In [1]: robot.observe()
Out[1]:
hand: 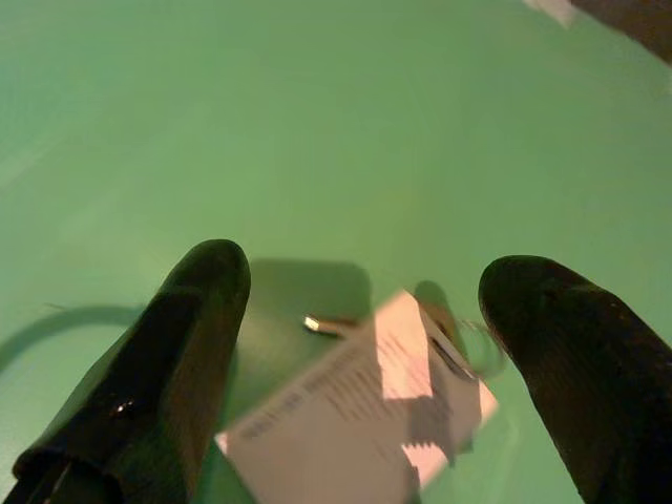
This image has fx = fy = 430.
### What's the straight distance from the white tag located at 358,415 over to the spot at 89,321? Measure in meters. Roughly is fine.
Roughly 0.08 m.

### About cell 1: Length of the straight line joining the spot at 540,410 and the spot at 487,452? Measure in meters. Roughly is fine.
0.04 m or so.

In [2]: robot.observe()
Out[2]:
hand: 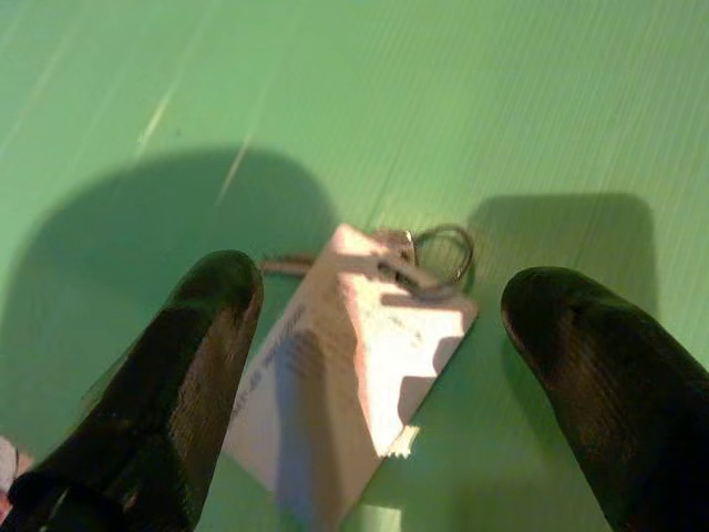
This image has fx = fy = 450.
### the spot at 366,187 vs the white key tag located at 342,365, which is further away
Looks like the spot at 366,187.

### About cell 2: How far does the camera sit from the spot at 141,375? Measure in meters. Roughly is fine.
It's about 0.06 m away.

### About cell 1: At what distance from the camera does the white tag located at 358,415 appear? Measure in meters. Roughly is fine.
The depth is 0.12 m.

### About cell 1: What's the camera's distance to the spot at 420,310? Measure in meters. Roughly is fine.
Roughly 0.13 m from the viewpoint.

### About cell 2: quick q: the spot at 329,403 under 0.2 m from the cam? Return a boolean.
true

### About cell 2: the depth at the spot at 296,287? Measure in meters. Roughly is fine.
I'd estimate 0.13 m.

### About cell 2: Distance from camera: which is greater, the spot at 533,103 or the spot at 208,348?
I think the spot at 533,103.

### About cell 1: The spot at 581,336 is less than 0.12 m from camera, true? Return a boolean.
true

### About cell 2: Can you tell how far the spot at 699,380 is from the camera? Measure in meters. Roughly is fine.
About 0.06 m from the camera.

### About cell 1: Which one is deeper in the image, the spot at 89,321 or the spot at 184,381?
It's the spot at 89,321.

